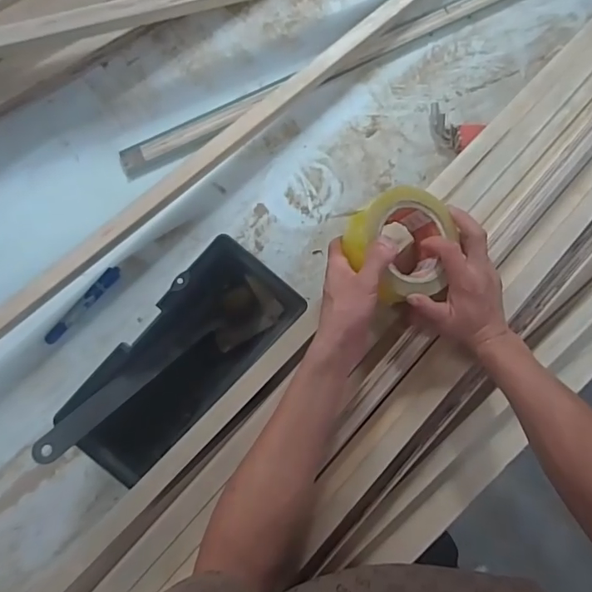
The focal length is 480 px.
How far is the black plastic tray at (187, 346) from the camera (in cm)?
61.7
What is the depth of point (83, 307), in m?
0.673
